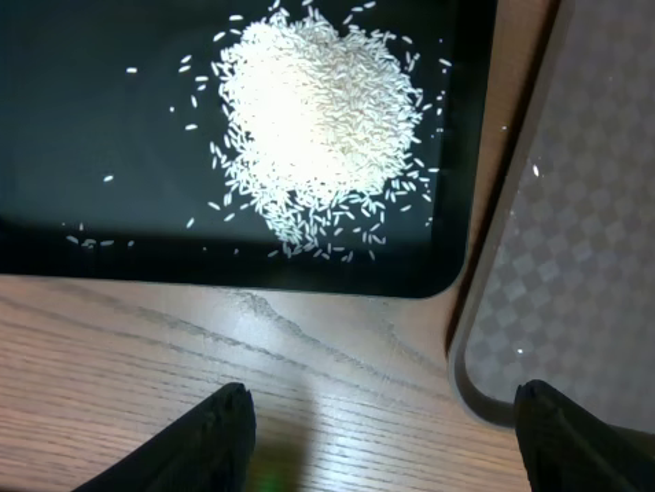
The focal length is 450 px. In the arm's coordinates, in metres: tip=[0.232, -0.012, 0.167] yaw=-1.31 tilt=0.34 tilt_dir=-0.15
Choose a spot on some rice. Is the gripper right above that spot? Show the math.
Rice: pixel (323, 117)
Going straight down, the gripper lands at: (338, 262)
Offset right in the image ≈ -0.008 m
Offset up in the image ≈ 0.083 m
Image right, in the arm's axes = (cos(yaw), sin(yaw)) = (cos(-1.31), sin(-1.31)) = (0.258, -0.966)
Image up, in the arm's axes = (-sin(yaw), cos(yaw)) = (0.966, 0.258)
Move = offset right × image right + offset up × image up = -0.008 × (0.258, -0.966) + 0.083 × (0.966, 0.258) = (0.078, 0.029) m
Goal = tip + move = (0.232, -0.012) + (0.078, 0.029) = (0.310, 0.017) m
Length of the move = √(0.078² + 0.029²) = 0.083 m
Lined up (within 0.02 m)? 0.083 ≥ 0.02, so no
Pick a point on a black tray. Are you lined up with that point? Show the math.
Black tray: pixel (76, 138)
Going straight down, the gripper lands at: (338, 262)
Offset right in the image ≈ -0.141 m
Offset up in the image ≈ 0.070 m
Image right, in the arm's axes = (cos(yaw), sin(yaw)) = (cos(-1.31), sin(-1.31)) = (0.258, -0.966)
Image up, in the arm's axes = (-sin(yaw), cos(yaw)) = (0.966, 0.258)
Move = offset right × image right + offset up × image up = -0.141 × (0.258, -0.966) + 0.070 × (0.966, 0.258) = (0.031, 0.154) m
Goal = tip + move = (0.232, -0.012) + (0.031, 0.154) = (0.263, 0.142) m
Length of the move = √(0.031² + 0.154²) = 0.157 m
Lined up (within 0.02 m)? 0.157 ≥ 0.02, so no
